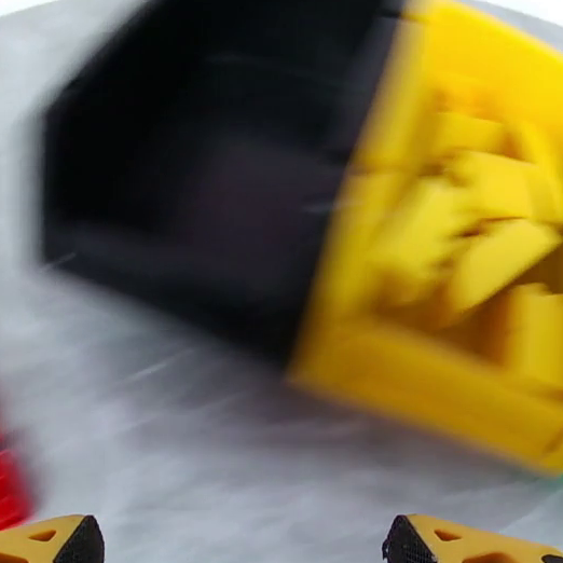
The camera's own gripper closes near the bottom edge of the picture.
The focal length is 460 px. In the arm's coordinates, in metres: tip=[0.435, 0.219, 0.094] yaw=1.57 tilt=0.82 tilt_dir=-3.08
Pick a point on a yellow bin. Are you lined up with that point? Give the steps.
Yellow bin: pixel (401, 385)
Where the gripper would land, going straight down: (261, 509)
Offset right in the image: about 0.048 m
Offset up in the image: about 0.042 m
Image right, in the arm's axes = (cos(yaw), sin(yaw)) = (cos(1.57), sin(1.57)) = (0.001, 1.000)
Image up, in the arm's axes = (-sin(yaw), cos(yaw)) = (-1.000, 0.001)
Move = offset right * image right + offset up * image up = 0.048 * (0.001, 1.000) + 0.042 * (-1.000, 0.001) = (-0.042, 0.048) m
New position = tip + move = (0.435, 0.219) + (-0.042, 0.048) = (0.393, 0.267) m
Length of the move = sqrt((-0.042)^2 + 0.048^2) = 0.064 m
Lined up (within 0.02 m)? 0.064 >= 0.02, so no
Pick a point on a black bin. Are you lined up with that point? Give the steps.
Black bin: pixel (208, 169)
Where the gripper would land, going straight down: (261, 509)
Offset right in the image: about -0.023 m
Offset up in the image: about 0.156 m
Image right, in the arm's axes = (cos(yaw), sin(yaw)) = (cos(1.57), sin(1.57)) = (0.001, 1.000)
Image up, in the arm's axes = (-sin(yaw), cos(yaw)) = (-1.000, 0.001)
Move = offset right * image right + offset up * image up = -0.023 * (0.001, 1.000) + 0.156 * (-1.000, 0.001) = (-0.156, -0.023) m
New position = tip + move = (0.435, 0.219) + (-0.156, -0.023) = (0.279, 0.196) m
Length of the move = sqrt((-0.156)^2 + (-0.023)^2) = 0.158 m
Lined up (within 0.02 m)? 0.158 >= 0.02, so no
